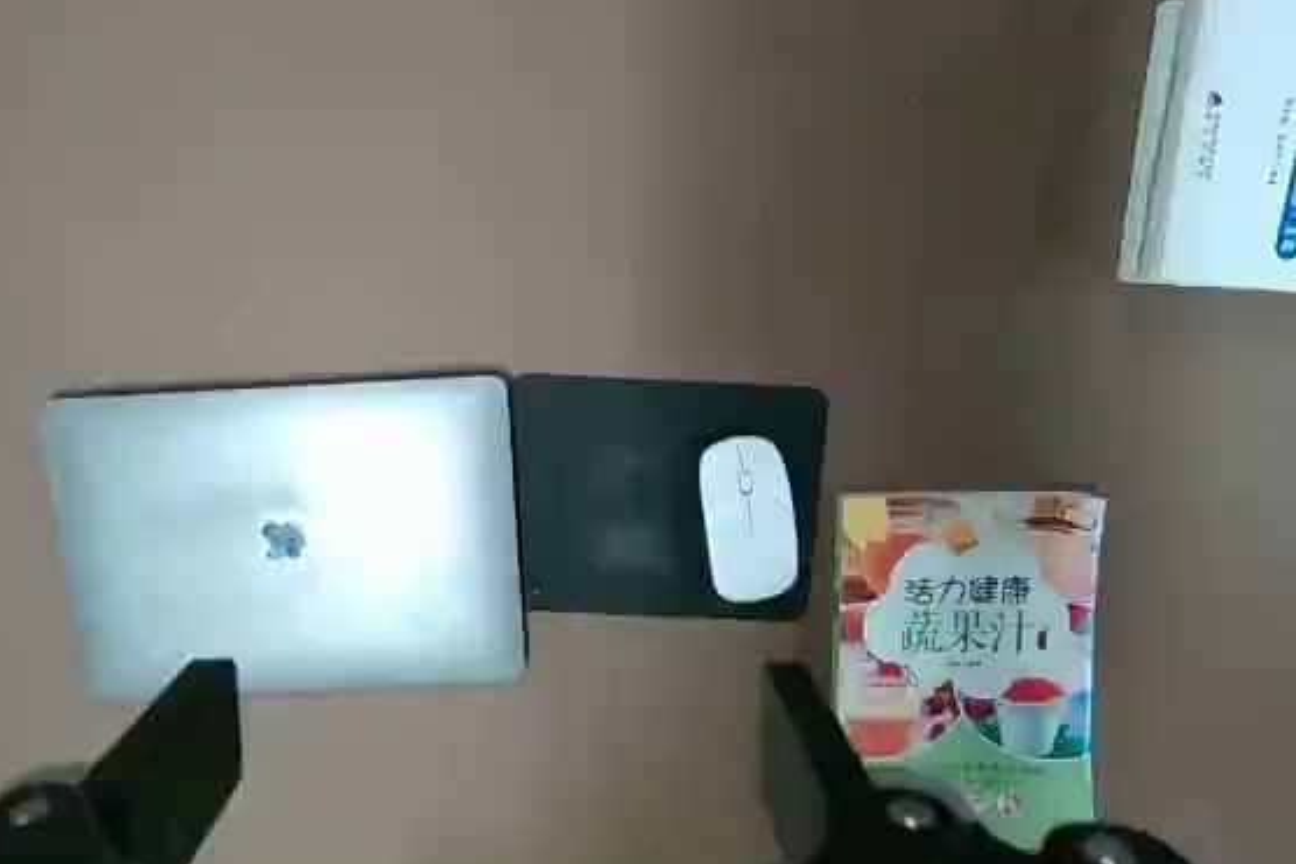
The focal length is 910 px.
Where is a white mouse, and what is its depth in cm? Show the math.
Position in the image: (747, 518)
Edges: (738, 435), (759, 599)
Size in pixels = √((759 − 738)² + (599 − 435)²) = 165 px
Physical size ≈ 11.2 cm
Distance from the camera = focal length × physical size / size in pixels = 910 × 11.2 / 165 = 61.8 cm
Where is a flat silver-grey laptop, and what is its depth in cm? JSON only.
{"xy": [283, 536], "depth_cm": 60.0}
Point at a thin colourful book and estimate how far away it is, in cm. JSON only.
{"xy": [968, 655], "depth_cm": 60.7}
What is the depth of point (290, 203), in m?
0.57
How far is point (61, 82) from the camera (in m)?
0.56
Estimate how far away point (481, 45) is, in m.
0.55
